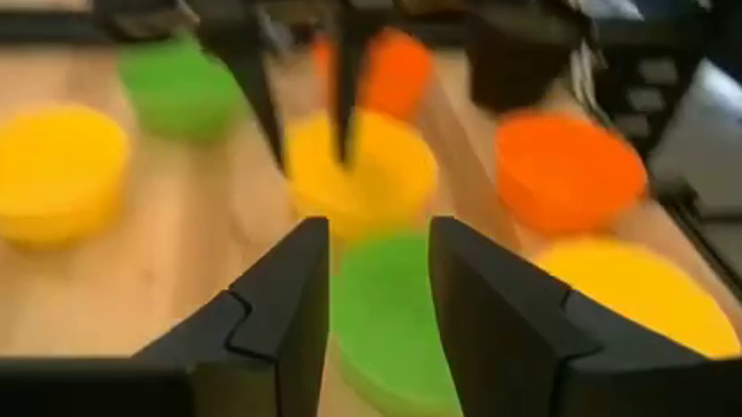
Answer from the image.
Which direction, right or left, would a robot push the yellow mini bowl at 41,165 to get it to the green bowl at 384,315? Answer: Right
The yellow mini bowl at 41,165 stays where it is. Does the green bowl at 384,315 need to move up or down in the image to get there? Answer: Up
